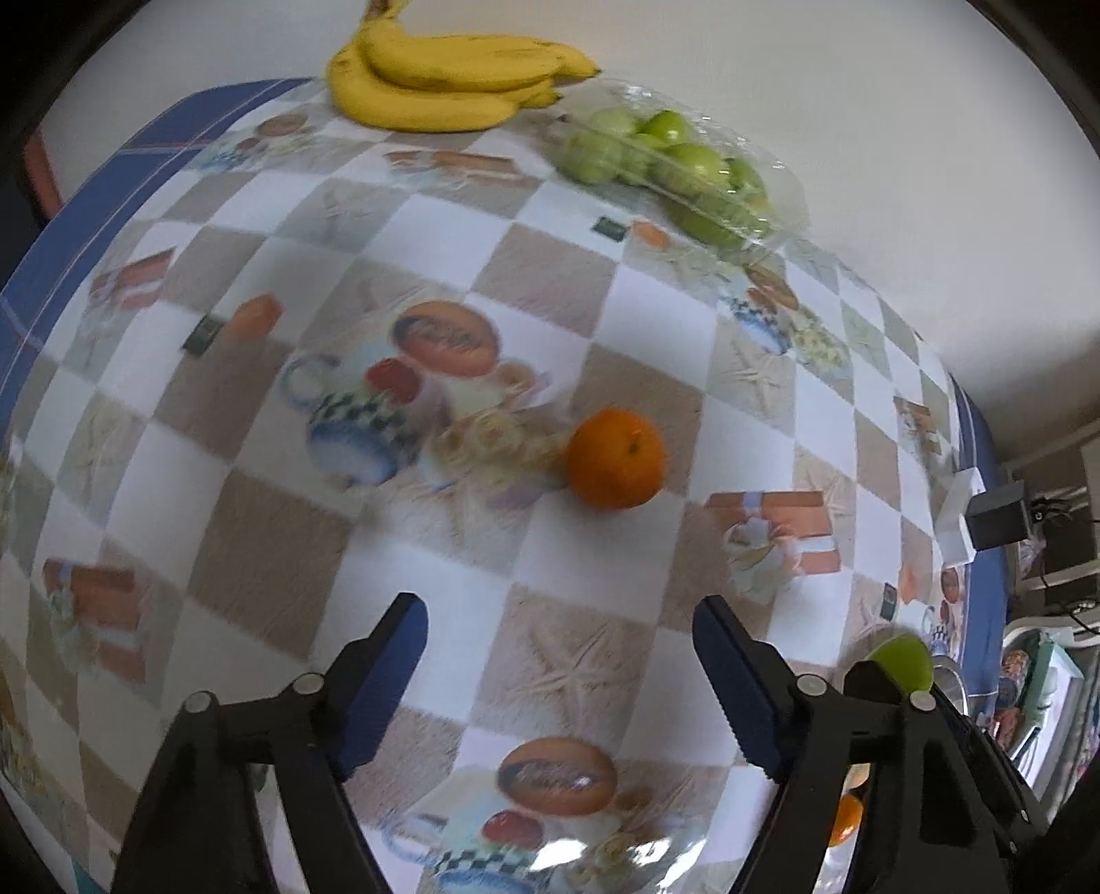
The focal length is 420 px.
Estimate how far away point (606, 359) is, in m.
0.204
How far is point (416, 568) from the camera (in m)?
0.156
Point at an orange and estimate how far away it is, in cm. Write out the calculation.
Position in the image: (617, 458)
Edge pixels: (564, 459), (667, 459)
Span in pixels = 667 - 564 = 103 px
Actual span ≈ 4.1 cm
Depth = focal length * actual span / span in pixels = 420 * 4.1 / 103 = 16.7 cm
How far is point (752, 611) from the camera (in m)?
0.189
